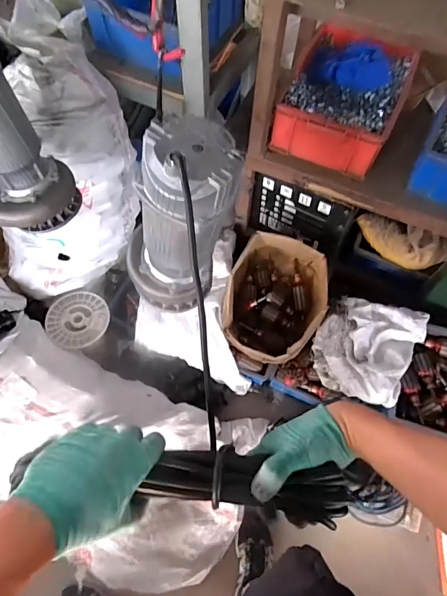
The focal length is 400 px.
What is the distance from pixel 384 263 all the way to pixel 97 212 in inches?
35.50

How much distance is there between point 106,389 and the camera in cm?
124.7

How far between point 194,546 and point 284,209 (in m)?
1.077

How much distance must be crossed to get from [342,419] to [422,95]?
141.3cm

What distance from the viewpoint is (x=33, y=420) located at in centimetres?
112.6

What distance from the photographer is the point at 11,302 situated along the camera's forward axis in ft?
4.294

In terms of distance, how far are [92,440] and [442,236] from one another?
1.248 meters

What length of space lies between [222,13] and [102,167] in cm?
51.9

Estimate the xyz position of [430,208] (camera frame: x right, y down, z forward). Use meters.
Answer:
(0.551, -0.238, 1.064)

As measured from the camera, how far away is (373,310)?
3.806ft

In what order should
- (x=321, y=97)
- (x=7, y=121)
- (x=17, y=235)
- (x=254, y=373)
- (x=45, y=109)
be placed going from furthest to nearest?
(x=254, y=373) > (x=17, y=235) > (x=321, y=97) > (x=45, y=109) > (x=7, y=121)

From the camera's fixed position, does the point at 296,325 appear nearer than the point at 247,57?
No

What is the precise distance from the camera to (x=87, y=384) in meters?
1.227

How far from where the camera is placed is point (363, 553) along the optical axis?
139.6 centimetres

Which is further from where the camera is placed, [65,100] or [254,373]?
[254,373]

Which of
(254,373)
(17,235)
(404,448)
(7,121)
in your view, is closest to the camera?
(404,448)

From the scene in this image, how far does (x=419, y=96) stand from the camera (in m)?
1.411

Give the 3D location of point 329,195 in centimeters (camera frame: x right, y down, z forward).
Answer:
(31.2, -30.2, 117.8)

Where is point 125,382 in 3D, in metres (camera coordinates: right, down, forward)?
(-0.314, 0.270, 1.272)

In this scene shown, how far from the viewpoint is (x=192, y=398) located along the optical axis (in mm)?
1401

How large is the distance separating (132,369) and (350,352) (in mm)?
768

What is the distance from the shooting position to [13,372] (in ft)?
3.792

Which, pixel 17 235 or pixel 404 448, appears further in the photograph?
pixel 17 235
